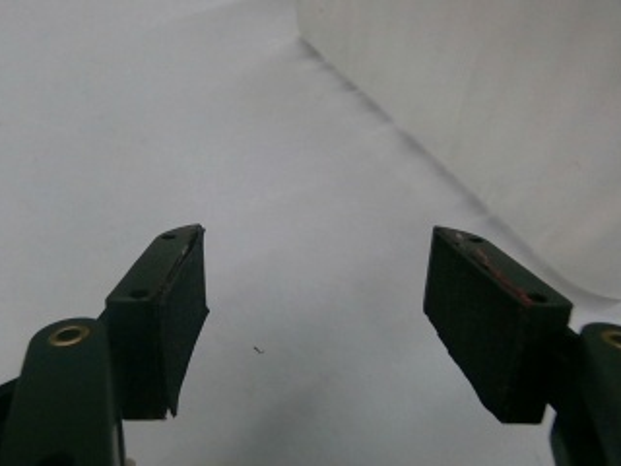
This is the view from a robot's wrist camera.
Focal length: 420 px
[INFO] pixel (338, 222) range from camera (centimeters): 18
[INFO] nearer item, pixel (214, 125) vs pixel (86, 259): pixel (86, 259)
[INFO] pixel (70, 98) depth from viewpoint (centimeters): 22
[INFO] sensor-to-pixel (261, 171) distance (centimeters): 19
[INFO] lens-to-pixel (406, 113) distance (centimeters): 20
